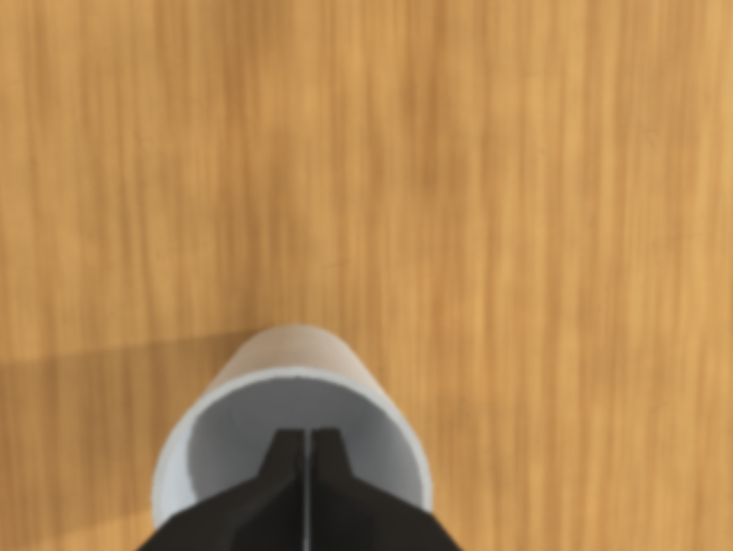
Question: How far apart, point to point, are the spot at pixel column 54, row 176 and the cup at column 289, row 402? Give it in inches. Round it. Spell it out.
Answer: Five inches.

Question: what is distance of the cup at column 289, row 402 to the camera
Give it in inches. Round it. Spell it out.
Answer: Fourteen inches.

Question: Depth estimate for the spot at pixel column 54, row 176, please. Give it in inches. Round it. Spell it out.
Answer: Thirteen inches.

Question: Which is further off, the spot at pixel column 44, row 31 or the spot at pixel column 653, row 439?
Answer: The spot at pixel column 653, row 439.

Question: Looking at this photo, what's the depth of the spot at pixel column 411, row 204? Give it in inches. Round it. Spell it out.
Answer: Fourteen inches.

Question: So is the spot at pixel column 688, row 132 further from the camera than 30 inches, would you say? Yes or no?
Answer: No.

